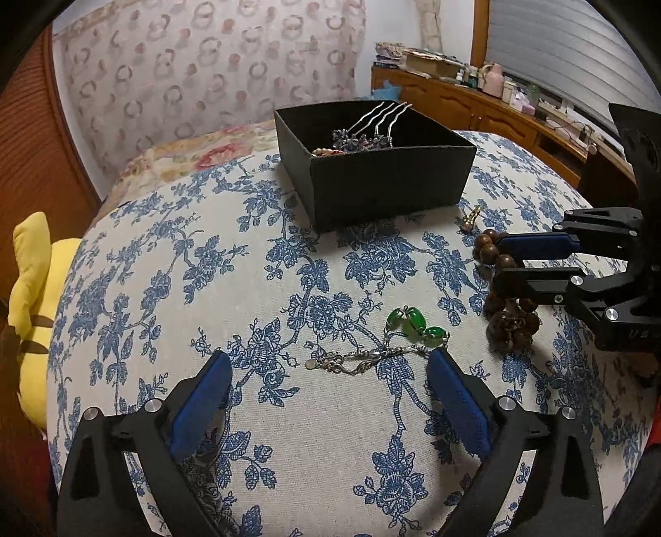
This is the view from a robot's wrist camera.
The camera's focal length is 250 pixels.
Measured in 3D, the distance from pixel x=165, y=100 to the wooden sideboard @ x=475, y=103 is 204 centimetres.
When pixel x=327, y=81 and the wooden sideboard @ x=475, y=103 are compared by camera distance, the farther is pixel x=327, y=81.
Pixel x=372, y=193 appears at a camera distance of 15 centimetres.
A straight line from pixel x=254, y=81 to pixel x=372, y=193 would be 197 centimetres long.
